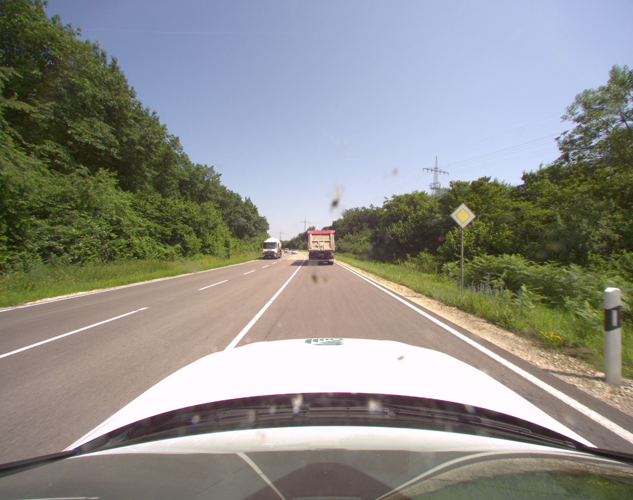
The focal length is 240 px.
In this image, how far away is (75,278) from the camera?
37.3 feet

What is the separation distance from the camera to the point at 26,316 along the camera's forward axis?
5.78 metres

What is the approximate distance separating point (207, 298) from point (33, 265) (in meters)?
10.6

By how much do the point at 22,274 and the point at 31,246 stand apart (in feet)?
6.56

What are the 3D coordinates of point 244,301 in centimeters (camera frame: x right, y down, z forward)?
(-226, 156, 699)

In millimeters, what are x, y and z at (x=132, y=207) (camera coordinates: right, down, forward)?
(-16652, -3577, 20937)

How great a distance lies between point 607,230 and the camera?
9243 millimetres

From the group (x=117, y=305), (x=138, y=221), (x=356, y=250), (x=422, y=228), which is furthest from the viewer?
(x=356, y=250)

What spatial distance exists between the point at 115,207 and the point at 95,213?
3.93ft

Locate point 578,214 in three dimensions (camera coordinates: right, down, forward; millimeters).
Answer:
(11535, -1513, 10605)

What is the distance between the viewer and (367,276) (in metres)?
13.3

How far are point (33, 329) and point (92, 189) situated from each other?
52.0 feet

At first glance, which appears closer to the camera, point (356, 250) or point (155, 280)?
point (155, 280)

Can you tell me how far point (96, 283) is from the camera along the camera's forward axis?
1113cm

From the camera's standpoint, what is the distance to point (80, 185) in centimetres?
1549

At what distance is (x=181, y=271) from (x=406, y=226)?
21.6m

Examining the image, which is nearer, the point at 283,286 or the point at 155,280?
the point at 283,286

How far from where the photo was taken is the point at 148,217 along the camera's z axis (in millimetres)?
21320

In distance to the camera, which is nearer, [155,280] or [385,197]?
[155,280]

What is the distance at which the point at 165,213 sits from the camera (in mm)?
22858

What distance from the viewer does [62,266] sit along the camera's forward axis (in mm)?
11999

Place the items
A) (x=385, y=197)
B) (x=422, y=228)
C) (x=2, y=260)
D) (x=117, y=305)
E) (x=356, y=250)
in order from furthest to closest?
(x=356, y=250), (x=385, y=197), (x=422, y=228), (x=2, y=260), (x=117, y=305)

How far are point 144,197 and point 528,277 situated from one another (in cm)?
3025
